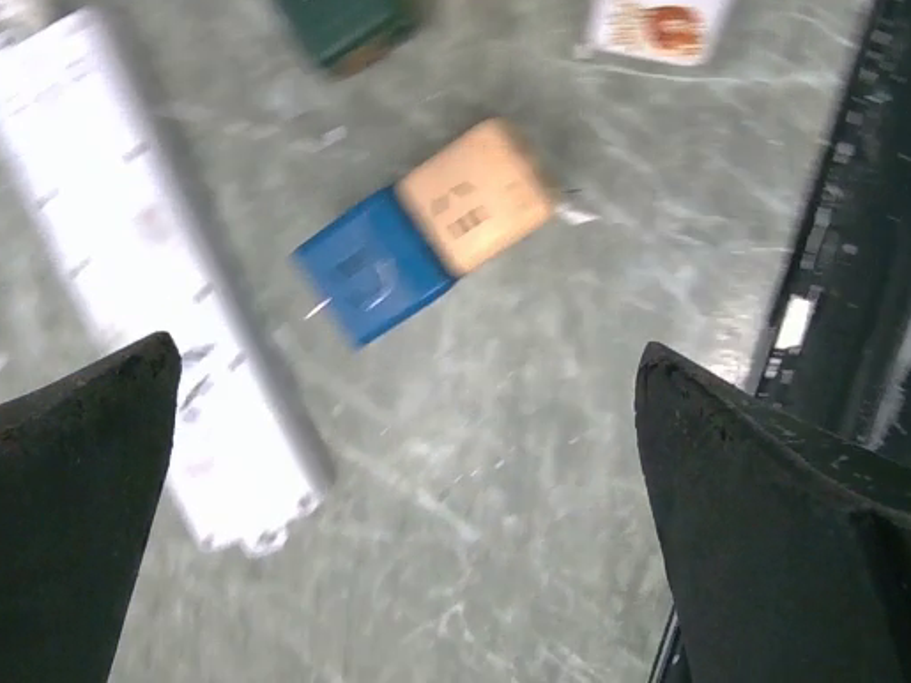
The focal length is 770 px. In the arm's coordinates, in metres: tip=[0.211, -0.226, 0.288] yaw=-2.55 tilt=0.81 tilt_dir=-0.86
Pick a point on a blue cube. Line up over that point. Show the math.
Blue cube: at (370, 262)
Spot straight below the gripper: (483, 262)
Error right in the image: about -0.054 m
Error up in the image: about -0.001 m
Image right, in the arm's axes = (cos(yaw), sin(yaw)) = (cos(-2.55), sin(-2.55)) = (-0.830, -0.558)
Image up, in the arm's axes = (-sin(yaw), cos(yaw)) = (0.558, -0.830)
Move = error right * image right + error up * image up = -0.054 * (-0.830, -0.558) + (-0.001) * (0.558, -0.830) = (0.044, 0.031) m
Target = tip + move = (0.211, -0.226) + (0.044, 0.031) = (0.255, -0.195) m
Length of the move = sqrt(0.044^2 + 0.031^2) = 0.054 m
Already lined up (within 0.02 m)? 0.054 >= 0.02, so no
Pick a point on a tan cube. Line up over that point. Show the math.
Tan cube: at (474, 195)
Spot straight below the gripper: (483, 262)
Error right in the image: about -0.004 m
Error up in the image: about 0.032 m
Image right, in the arm's axes = (cos(yaw), sin(yaw)) = (cos(-2.55), sin(-2.55)) = (-0.830, -0.558)
Image up, in the arm's axes = (-sin(yaw), cos(yaw)) = (0.558, -0.830)
Move = error right * image right + error up * image up = -0.004 * (-0.830, -0.558) + 0.032 * (0.558, -0.830) = (0.021, -0.024) m
Target = tip + move = (0.211, -0.226) + (0.021, -0.024) = (0.232, -0.250) m
Length of the move = sqrt(0.021^2 + (-0.024)^2) = 0.032 m
Already lined up (within 0.02 m)? 0.032 >= 0.02, so no
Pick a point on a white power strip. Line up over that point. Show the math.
White power strip: at (57, 98)
Spot straight below the gripper: (483, 262)
Error right in the image: about -0.234 m
Error up in the image: about 0.082 m
Image right, in the arm's axes = (cos(yaw), sin(yaw)) = (cos(-2.55), sin(-2.55)) = (-0.830, -0.558)
Image up, in the arm's axes = (-sin(yaw), cos(yaw)) = (0.558, -0.830)
Move = error right * image right + error up * image up = -0.234 * (-0.830, -0.558) + 0.082 * (0.558, -0.830) = (0.240, 0.063) m
Target = tip + move = (0.211, -0.226) + (0.240, 0.063) = (0.451, -0.163) m
Length of the move = sqrt(0.240^2 + 0.063^2) = 0.248 m
Already lined up (within 0.02 m)? 0.248 >= 0.02, so no
